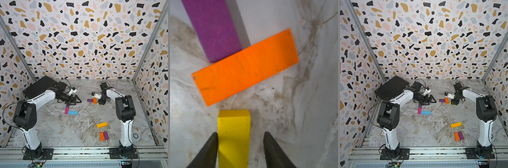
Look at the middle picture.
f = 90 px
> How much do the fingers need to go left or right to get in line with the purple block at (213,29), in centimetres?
Left 2.1 centimetres
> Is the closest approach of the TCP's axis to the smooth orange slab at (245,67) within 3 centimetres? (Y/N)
N
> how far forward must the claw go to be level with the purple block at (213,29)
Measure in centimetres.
About 1.6 centimetres
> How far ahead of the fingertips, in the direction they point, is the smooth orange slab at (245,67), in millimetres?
About 12 millimetres
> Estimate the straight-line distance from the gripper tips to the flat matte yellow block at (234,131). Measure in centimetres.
About 1.7 centimetres
